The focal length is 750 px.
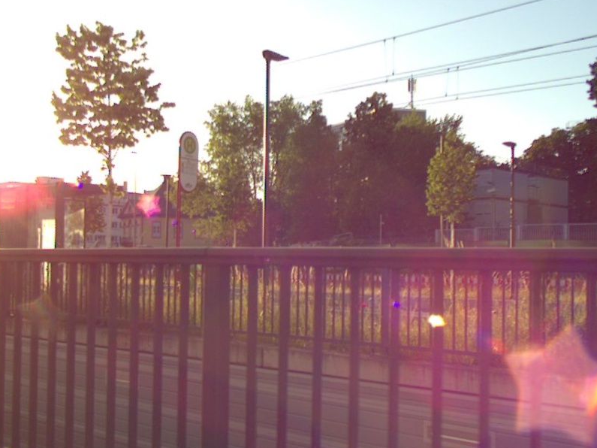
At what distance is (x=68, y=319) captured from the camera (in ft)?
39.0

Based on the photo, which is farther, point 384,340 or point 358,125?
point 358,125

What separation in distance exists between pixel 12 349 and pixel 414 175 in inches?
2219

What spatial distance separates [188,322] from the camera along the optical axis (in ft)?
34.1

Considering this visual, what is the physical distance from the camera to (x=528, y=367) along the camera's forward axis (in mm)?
7566

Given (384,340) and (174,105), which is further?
(174,105)

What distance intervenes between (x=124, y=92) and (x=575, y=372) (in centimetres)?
847

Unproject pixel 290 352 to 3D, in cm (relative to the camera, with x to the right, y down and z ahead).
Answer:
(-10, 144, 858)

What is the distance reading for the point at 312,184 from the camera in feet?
256

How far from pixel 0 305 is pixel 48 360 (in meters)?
2.29

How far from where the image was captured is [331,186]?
255ft

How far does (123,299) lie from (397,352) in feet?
20.7

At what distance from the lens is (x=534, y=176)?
261 feet

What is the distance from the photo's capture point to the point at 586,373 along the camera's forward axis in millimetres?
7281

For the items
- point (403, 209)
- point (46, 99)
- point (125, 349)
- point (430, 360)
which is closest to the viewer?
point (430, 360)

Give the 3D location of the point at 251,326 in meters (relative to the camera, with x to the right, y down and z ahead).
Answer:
(-0.64, 1.33, 9.95)

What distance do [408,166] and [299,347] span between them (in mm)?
58135

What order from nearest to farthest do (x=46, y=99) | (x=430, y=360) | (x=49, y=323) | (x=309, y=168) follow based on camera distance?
(x=430, y=360) < (x=49, y=323) < (x=46, y=99) < (x=309, y=168)

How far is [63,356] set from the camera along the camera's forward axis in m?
11.1

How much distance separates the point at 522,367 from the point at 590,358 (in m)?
0.64

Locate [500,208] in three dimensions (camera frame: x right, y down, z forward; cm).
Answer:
(1910, -137, 7360)

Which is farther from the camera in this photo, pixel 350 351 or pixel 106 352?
pixel 106 352

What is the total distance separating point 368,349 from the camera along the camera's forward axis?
861 centimetres
